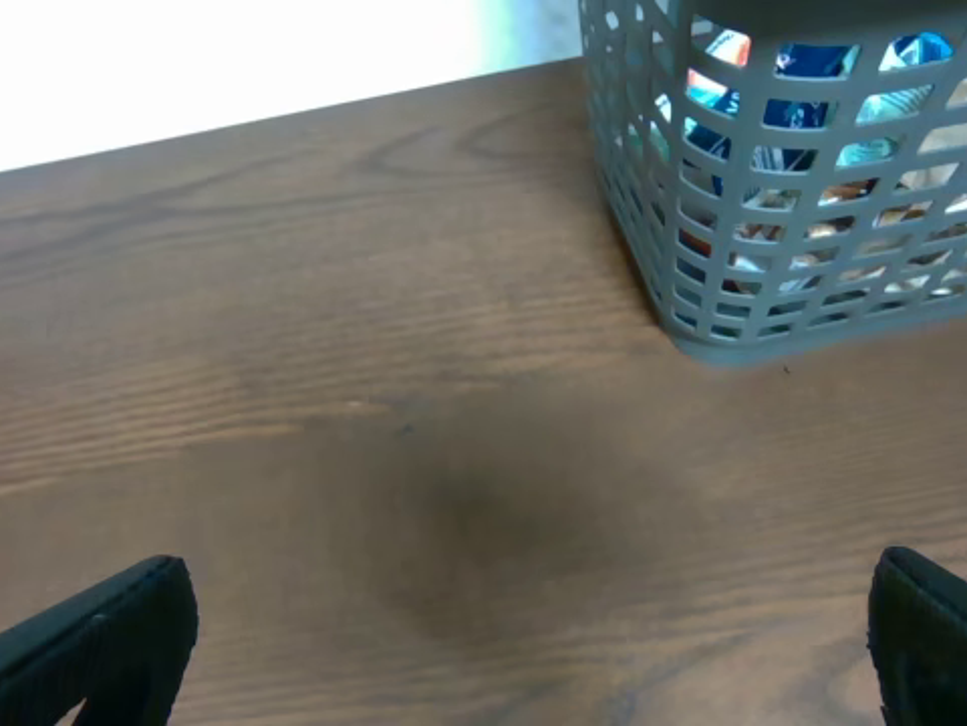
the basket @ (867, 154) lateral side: Right
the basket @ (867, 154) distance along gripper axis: 21.2 centimeters
